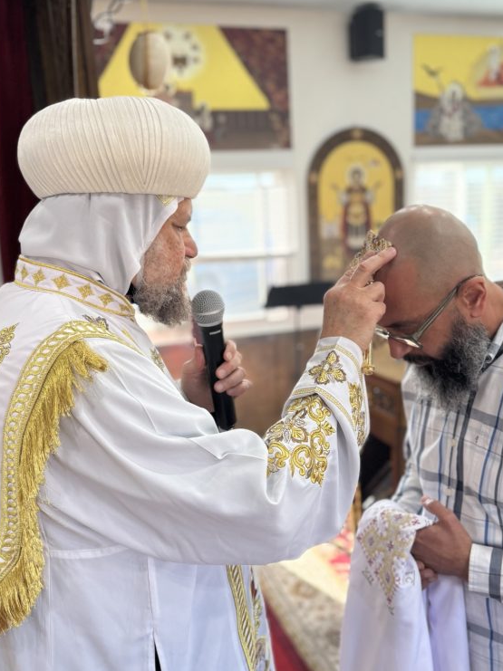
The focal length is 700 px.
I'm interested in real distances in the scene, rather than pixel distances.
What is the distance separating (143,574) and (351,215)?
568 cm

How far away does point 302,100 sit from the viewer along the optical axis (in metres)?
6.27

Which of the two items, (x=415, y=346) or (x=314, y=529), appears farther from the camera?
(x=415, y=346)

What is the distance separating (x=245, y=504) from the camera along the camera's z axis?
3.58ft

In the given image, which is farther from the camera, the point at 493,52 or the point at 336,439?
the point at 493,52

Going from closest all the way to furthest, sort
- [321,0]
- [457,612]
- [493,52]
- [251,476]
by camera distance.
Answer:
[251,476]
[457,612]
[321,0]
[493,52]

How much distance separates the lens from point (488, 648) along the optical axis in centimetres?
151

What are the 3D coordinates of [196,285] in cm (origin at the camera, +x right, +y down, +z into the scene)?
(-49, -44, 629)

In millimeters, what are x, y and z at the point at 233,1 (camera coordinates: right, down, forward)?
(-145, -2715, 5824)

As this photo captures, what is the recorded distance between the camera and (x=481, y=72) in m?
6.96

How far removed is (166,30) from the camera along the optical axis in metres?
5.74

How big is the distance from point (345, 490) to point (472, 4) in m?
6.28

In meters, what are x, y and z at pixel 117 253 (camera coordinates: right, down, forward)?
(-0.25, -0.15, 1.30)

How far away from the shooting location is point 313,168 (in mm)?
6354

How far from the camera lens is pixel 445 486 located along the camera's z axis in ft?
5.24

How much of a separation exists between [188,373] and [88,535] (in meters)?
0.59

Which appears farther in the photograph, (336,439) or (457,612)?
(457,612)

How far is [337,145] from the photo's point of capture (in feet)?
21.1

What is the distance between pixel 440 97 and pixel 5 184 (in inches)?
206

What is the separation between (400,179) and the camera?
6.74m

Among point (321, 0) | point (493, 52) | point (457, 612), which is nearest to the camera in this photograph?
point (457, 612)

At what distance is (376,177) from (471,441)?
17.9ft

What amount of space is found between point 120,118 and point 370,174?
560 cm
